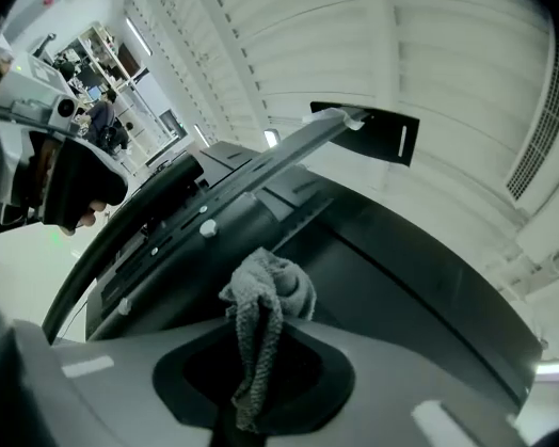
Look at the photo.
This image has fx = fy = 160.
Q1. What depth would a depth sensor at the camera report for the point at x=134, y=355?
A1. 33 mm.

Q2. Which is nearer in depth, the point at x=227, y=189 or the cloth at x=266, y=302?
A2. The cloth at x=266, y=302.

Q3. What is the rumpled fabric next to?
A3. The rumpled fabric is next to a large dark, smooth object with a rail along it.

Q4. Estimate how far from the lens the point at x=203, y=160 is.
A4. 558 mm.

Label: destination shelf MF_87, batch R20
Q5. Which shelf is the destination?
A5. The destination is shelf MF_87.

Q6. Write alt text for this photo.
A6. A tilted wrist-camera view of a grey cloth in front of large dark equipment, in a room with a white ceiling.

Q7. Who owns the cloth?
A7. Can't tell from the photo.

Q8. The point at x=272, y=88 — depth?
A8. 1700 mm.

